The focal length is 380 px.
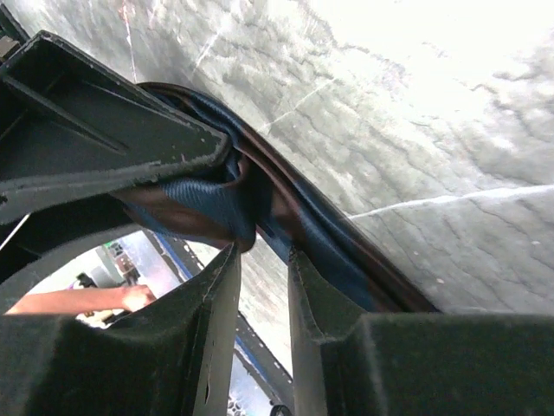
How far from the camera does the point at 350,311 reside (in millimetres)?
82

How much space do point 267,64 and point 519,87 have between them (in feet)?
0.23

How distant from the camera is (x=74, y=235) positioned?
6.59 inches

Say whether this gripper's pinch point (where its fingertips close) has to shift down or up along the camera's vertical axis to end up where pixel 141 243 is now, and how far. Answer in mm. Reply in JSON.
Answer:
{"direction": "down", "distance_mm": 32}

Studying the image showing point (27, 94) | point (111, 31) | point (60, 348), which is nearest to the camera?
point (60, 348)

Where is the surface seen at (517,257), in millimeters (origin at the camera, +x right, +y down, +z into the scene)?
(55, 11, 85)

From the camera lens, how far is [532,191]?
2.91 inches

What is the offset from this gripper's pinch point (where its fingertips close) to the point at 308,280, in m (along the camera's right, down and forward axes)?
(0.014, 0.002, -0.046)

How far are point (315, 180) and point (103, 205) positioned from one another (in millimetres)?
102

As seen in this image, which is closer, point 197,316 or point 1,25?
point 197,316

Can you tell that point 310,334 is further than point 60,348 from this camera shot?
Yes

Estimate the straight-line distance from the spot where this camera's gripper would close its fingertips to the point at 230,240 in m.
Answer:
0.01

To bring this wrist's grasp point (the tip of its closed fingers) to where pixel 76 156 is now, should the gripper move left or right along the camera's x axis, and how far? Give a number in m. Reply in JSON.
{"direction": "left", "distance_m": 0.067}

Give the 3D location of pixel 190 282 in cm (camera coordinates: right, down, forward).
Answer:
(-2.4, 2.0, 10.3)

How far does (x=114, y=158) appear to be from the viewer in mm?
135

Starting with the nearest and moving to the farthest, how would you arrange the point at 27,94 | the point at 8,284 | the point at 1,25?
the point at 27,94 → the point at 8,284 → the point at 1,25

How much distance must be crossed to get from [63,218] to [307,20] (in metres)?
0.14

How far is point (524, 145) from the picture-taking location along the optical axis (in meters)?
0.07

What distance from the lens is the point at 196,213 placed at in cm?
14.5

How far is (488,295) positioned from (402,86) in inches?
2.29

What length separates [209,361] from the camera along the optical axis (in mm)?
81

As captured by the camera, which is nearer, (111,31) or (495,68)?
(495,68)

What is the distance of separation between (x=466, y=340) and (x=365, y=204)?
8.5 centimetres

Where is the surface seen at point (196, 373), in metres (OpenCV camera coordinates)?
(-0.015, 0.031, 0.070)

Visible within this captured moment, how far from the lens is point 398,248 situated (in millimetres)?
115

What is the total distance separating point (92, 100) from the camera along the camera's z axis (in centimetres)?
14.6
